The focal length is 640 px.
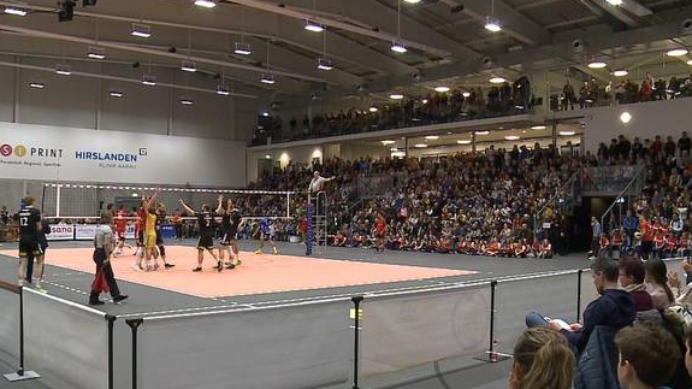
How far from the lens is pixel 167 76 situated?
1706 inches

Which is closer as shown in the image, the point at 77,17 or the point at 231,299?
the point at 231,299

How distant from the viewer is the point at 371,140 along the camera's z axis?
41535 millimetres

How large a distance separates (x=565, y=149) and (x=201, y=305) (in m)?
26.2

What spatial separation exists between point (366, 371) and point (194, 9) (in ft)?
81.5

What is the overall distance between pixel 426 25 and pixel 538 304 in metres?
24.5

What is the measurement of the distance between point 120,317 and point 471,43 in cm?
2730

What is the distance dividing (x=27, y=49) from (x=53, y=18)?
6.88 m

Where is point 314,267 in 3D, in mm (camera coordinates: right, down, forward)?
(-957, 2242, 19363)

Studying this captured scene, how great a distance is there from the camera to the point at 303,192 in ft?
130

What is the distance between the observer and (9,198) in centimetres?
3741

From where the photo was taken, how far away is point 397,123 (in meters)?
38.0

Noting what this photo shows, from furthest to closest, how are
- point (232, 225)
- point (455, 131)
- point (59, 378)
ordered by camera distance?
point (455, 131)
point (232, 225)
point (59, 378)

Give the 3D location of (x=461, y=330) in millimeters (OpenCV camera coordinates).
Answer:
(1395, 1644, 7699)

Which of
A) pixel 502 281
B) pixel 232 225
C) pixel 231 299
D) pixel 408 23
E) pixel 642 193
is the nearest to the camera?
pixel 502 281

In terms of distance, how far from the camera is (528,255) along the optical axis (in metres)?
25.6

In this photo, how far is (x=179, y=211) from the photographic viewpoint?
41461 mm

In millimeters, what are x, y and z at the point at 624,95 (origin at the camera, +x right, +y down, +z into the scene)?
(12586, -4467, 29162)

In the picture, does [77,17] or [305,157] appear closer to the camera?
[77,17]

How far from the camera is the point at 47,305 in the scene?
6462 mm

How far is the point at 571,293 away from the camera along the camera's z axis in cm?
932

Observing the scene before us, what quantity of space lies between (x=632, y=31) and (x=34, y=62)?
32.7m

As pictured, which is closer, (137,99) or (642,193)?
(642,193)
